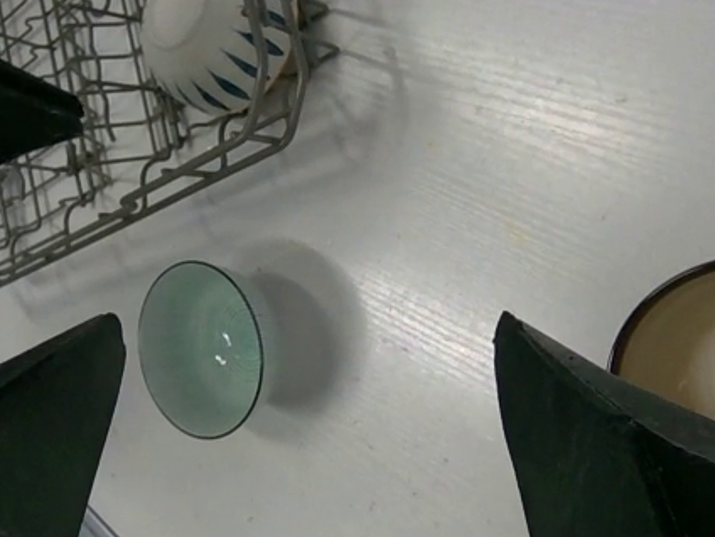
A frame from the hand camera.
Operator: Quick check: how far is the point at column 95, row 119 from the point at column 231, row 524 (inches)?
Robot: approx 13.8 inches
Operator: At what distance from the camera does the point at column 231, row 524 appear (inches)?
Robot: It's 19.4 inches away.
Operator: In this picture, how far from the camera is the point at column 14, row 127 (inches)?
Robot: Its depth is about 13.0 inches.
